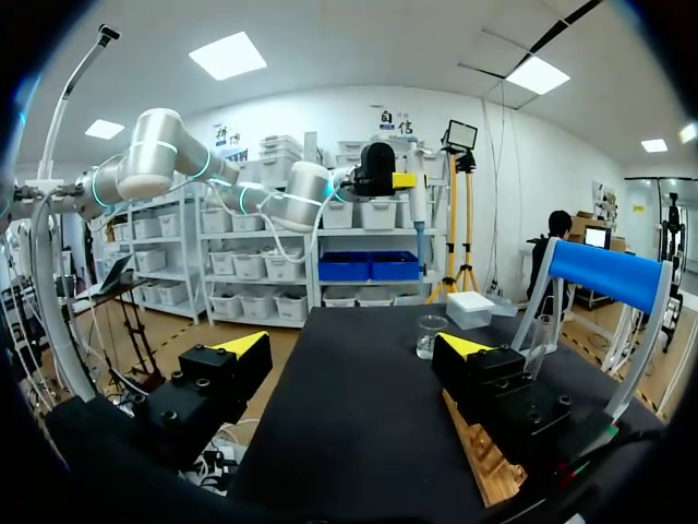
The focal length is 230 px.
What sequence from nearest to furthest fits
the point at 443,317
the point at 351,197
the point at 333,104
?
the point at 351,197
the point at 443,317
the point at 333,104

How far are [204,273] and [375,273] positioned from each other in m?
1.719

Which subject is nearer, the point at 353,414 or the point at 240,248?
the point at 353,414

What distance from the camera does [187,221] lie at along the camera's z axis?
2245 mm

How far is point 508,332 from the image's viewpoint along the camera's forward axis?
1.632 ft

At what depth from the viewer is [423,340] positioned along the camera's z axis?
443 millimetres

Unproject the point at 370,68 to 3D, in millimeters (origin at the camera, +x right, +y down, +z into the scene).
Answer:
(170, -1918, 1788)

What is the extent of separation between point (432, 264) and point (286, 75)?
258.9cm

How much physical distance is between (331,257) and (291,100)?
1.887 meters

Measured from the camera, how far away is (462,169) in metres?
1.894

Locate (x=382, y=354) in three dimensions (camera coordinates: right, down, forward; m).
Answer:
(0.064, 0.222, 0.481)

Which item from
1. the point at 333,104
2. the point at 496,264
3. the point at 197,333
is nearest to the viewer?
the point at 197,333

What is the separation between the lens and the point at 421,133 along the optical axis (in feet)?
7.243

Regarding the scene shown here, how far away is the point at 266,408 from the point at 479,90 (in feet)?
10.444

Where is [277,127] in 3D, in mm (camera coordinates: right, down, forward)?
(-867, -1455, 2233)

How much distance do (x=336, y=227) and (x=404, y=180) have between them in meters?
1.576

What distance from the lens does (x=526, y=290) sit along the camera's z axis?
95.69 inches

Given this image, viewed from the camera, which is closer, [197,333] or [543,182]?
[197,333]

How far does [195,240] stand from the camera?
2.399 m

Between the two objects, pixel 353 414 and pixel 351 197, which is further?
pixel 351 197

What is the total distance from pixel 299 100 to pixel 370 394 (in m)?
2.810

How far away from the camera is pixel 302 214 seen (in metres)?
0.511

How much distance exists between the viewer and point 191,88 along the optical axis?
1.584 m
